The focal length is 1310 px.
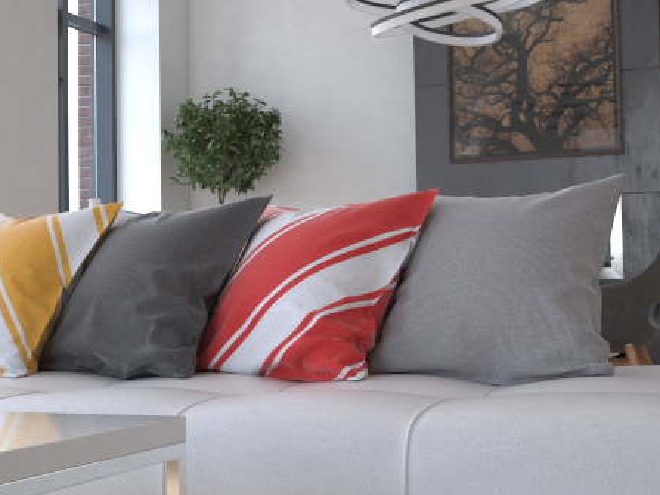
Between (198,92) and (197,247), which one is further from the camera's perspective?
(198,92)

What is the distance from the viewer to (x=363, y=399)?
7.18ft

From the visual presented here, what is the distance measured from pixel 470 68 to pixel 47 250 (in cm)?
551

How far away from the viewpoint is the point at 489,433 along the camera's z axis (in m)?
1.98

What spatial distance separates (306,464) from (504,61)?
20.9 ft

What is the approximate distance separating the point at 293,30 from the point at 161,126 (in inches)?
44.3

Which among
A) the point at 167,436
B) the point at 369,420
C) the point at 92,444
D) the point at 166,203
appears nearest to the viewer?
the point at 92,444

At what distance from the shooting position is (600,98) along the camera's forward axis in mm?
7929

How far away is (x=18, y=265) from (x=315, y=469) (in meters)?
1.23

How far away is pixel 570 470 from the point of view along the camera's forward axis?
1.92 metres

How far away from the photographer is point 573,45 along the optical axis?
799 centimetres

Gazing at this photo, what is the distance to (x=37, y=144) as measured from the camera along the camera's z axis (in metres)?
7.38

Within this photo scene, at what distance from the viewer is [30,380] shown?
2.81 m

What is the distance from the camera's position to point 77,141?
869 centimetres

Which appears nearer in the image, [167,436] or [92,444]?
[92,444]

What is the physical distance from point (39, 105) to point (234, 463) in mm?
5642

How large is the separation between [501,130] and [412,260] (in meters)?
5.45

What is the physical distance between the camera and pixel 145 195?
884cm

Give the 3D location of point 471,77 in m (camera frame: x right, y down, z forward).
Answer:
(0.88, -1.06, 8.21)

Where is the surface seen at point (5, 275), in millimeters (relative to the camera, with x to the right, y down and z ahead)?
(-752, 65, 2994)

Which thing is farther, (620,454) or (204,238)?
(204,238)

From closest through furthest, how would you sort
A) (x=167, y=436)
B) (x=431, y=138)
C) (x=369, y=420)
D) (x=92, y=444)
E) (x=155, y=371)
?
(x=92, y=444) → (x=167, y=436) → (x=369, y=420) → (x=155, y=371) → (x=431, y=138)

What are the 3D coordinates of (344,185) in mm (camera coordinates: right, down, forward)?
(96, -418, 8826)
